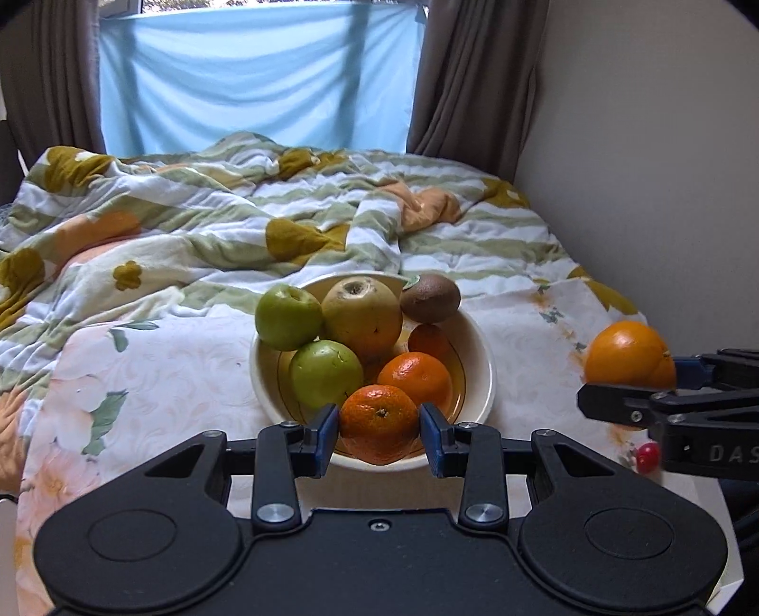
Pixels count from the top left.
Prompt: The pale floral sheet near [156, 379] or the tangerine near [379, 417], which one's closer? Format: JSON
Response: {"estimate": "tangerine"}

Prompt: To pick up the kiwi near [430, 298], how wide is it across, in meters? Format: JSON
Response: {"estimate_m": 0.047}

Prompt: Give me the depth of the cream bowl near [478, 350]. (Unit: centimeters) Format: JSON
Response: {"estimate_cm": 29.0}

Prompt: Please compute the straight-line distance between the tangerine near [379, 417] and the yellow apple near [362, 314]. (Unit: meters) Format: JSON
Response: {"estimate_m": 0.134}

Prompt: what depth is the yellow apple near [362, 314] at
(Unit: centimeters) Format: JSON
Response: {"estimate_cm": 25.8}

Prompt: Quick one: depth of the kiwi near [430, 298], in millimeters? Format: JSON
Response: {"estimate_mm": 274}

